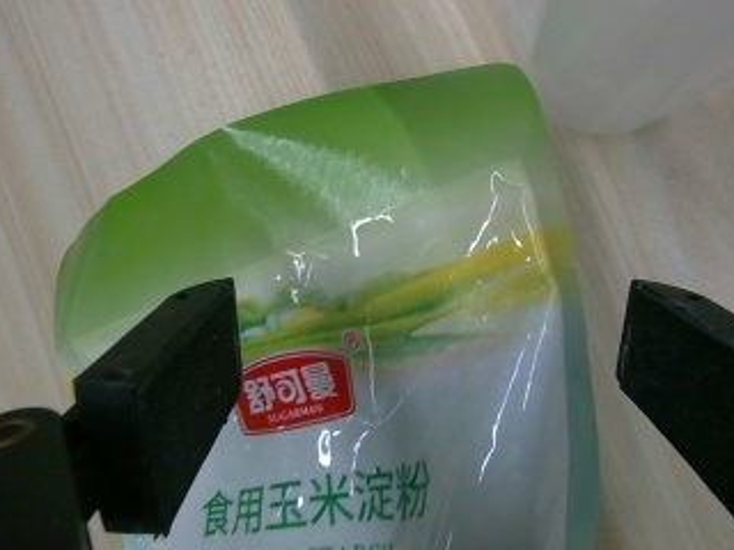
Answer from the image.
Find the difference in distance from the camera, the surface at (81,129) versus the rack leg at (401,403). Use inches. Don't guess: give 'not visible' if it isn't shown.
not visible

